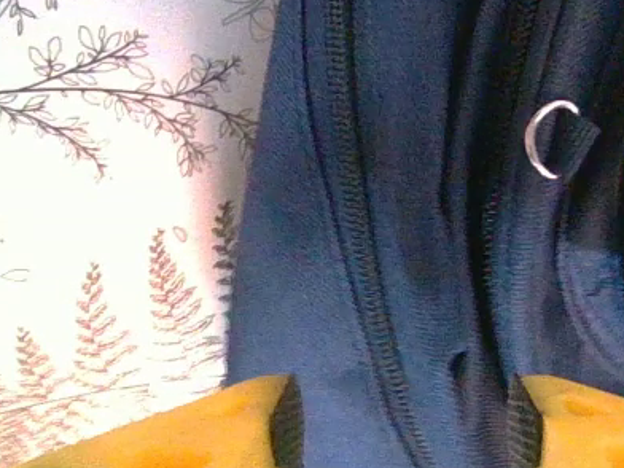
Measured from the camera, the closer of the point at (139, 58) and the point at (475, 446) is the point at (475, 446).
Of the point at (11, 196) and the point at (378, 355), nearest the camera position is the point at (378, 355).
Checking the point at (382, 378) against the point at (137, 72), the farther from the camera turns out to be the point at (137, 72).
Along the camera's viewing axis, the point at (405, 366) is 13 centimetres out.
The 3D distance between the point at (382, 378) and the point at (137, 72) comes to 10 centimetres.
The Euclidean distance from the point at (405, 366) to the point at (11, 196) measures 10 centimetres.
